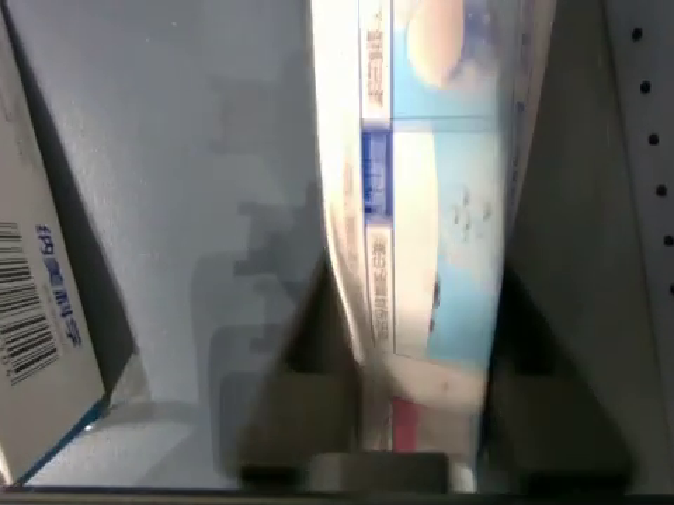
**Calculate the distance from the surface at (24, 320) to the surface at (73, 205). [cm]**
Approximately 4.0 cm.

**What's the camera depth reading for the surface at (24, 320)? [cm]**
It's about 11.2 cm away.

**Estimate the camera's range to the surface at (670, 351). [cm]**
Around 21.6 cm.

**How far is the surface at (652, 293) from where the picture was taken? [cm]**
It's about 21.8 cm away.

